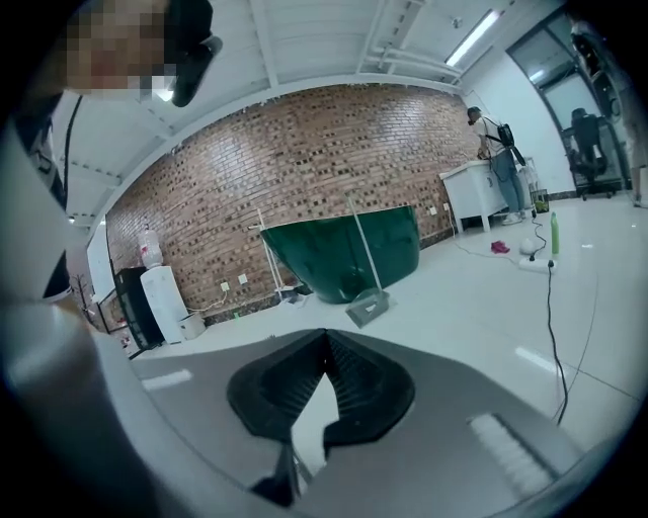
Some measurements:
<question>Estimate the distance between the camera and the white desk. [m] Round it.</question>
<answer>1.4 m</answer>
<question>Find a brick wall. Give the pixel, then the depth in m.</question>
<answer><305, 152>, 1.5 m</answer>
